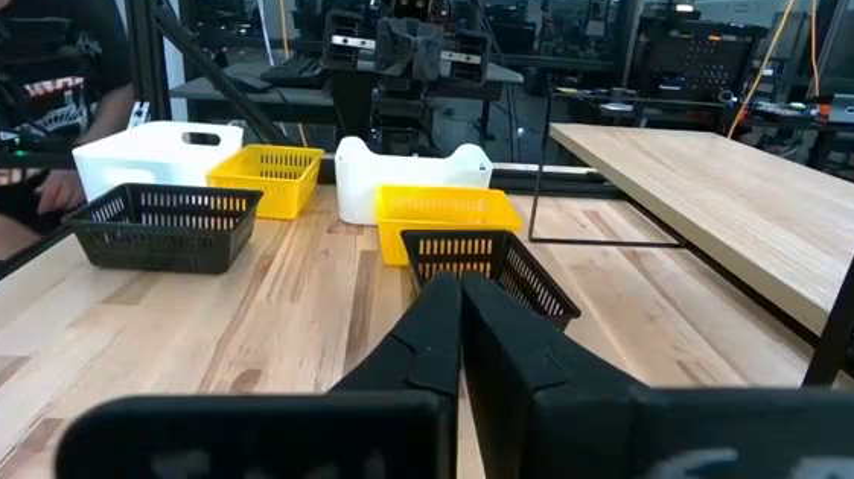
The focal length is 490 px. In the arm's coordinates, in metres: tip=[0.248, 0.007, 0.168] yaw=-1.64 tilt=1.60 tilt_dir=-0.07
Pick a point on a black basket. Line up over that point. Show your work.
Black basket: at (160, 228)
Going straight down, the gripper lands: below the image
Error right in the image: about -0.237 m
Error up in the image: about 0.324 m
Image right, in the arm's axes = (cos(yaw), sin(yaw)) = (cos(-1.64), sin(-1.64)) = (-0.069, -0.998)
Image up, in the arm's axes = (-sin(yaw), cos(yaw)) = (0.998, -0.069)
Move = error right * image right + error up * image up = -0.237 * (-0.069, -0.998) + 0.324 * (0.998, -0.069) = (0.340, 0.214) m
Goal = tip + move = (0.248, 0.007) + (0.340, 0.214) = (0.588, 0.221) m
Length of the move = sqrt(0.340^2 + 0.214^2) = 0.402 m
Lined up already (within 0.02 m)? 0.402 >= 0.02, so no
